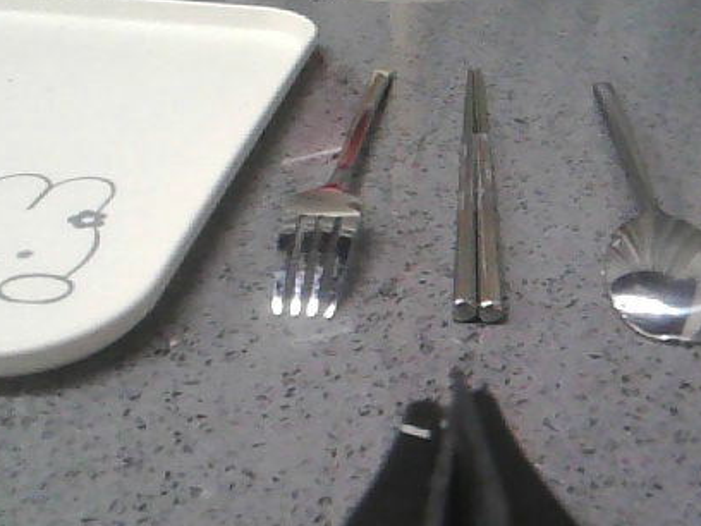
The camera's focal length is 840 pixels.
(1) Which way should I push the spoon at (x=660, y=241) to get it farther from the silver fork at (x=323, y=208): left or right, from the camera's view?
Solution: right
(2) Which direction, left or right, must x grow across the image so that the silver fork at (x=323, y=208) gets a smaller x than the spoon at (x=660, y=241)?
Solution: right
